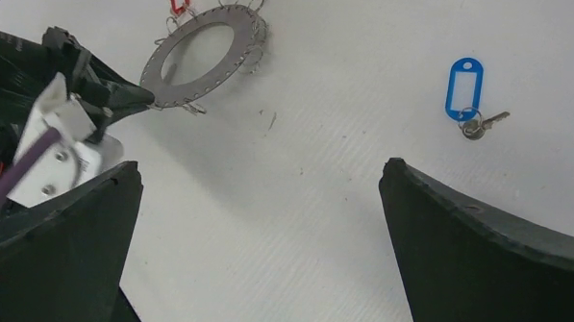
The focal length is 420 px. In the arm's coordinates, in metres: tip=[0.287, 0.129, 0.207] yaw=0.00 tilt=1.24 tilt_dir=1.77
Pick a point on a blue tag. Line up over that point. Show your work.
Blue tag: at (468, 69)
Spot straight below the gripper: (393, 212)
Gap right in the picture ≈ 0.066 m
Gap up in the picture ≈ 0.101 m
Picture right, in the arm's axes = (cos(yaw), sin(yaw)) = (cos(0.00), sin(0.00)) = (1.000, 0.000)
Picture up, in the arm's axes = (-sin(yaw), cos(yaw)) = (0.000, 1.000)
Move = gap right · picture right + gap up · picture up = 0.066 · (1.000, 0.000) + 0.101 · (0.000, 1.000) = (0.066, 0.101) m
Target = tip + move = (0.287, 0.129) + (0.066, 0.101) = (0.353, 0.230) m
Distance to move = √(0.066² + 0.101²) = 0.121 m
Lined up to begin with (within 0.02 m)? 0.121 ≥ 0.02, so no
